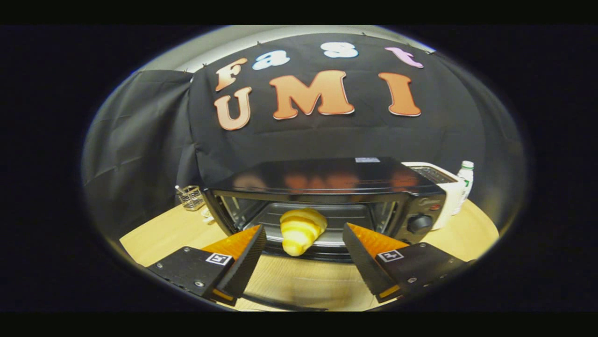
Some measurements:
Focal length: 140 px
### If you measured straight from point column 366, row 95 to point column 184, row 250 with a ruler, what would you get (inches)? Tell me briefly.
Straight-line distance, point column 366, row 95 to point column 184, row 250: 28 in.

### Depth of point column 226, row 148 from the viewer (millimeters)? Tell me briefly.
From the lens, point column 226, row 148 is about 798 mm away.

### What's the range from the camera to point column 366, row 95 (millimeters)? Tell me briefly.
The distance from the camera to point column 366, row 95 is 388 mm.

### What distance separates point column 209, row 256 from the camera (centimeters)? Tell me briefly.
In this image, the depth of point column 209, row 256 is roughly 8 cm.

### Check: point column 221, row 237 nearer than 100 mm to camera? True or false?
false

